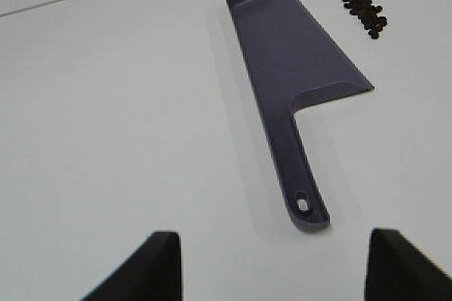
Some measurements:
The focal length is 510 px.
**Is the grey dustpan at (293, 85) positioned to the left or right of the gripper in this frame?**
It's right for the grey dustpan at (293, 85).

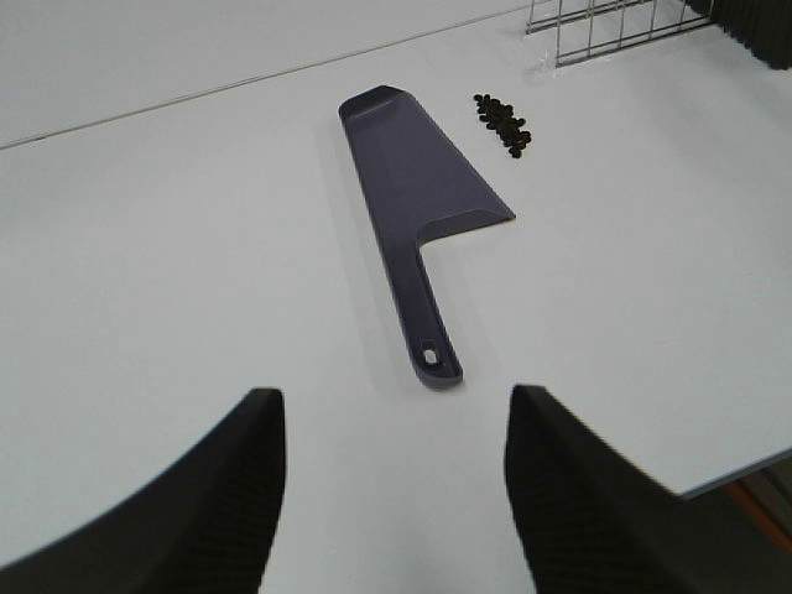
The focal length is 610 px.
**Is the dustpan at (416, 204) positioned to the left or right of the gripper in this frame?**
It's right for the dustpan at (416, 204).

